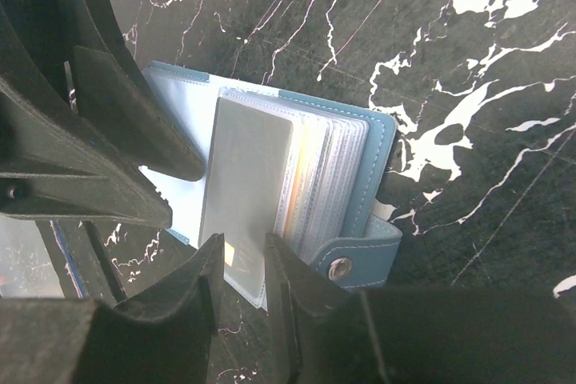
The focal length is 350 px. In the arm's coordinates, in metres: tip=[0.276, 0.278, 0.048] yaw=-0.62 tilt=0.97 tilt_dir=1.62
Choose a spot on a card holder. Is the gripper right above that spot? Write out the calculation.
Card holder: at (364, 247)
Going straight down, the gripper lands at: (259, 234)
Gap right in the picture ~ 0.049 m
Gap up in the picture ~ 0.004 m
Picture right, in the arm's axes = (cos(yaw), sin(yaw)) = (cos(-0.62), sin(-0.62)) = (0.814, -0.581)
Picture up, in the arm's axes = (-sin(yaw), cos(yaw)) = (0.581, 0.814)
Move = gap right * picture right + gap up * picture up = 0.049 * (0.814, -0.581) + 0.004 * (0.581, 0.814) = (0.042, -0.025) m
New position = tip + move = (0.276, 0.278) + (0.042, -0.025) = (0.318, 0.253) m
Length of the move = sqrt(0.042**2 + (-0.025)**2) = 0.049 m
Lined up (within 0.02 m)? 0.049 >= 0.02, so no
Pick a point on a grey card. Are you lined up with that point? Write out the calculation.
Grey card: at (251, 132)
Going straight down, the gripper lands at: (259, 234)
Gap right in the picture ~ -0.005 m
Gap up in the picture ~ 0.046 m
Picture right, in the arm's axes = (cos(yaw), sin(yaw)) = (cos(-0.62), sin(-0.62)) = (0.814, -0.581)
Picture up, in the arm's axes = (-sin(yaw), cos(yaw)) = (0.581, 0.814)
Move = gap right * picture right + gap up * picture up = -0.005 * (0.814, -0.581) + 0.046 * (0.581, 0.814) = (0.023, 0.040) m
New position = tip + move = (0.276, 0.278) + (0.023, 0.040) = (0.299, 0.318) m
Length of the move = sqrt(0.023**2 + 0.040**2) = 0.046 m
Lined up (within 0.02 m)? 0.046 >= 0.02, so no
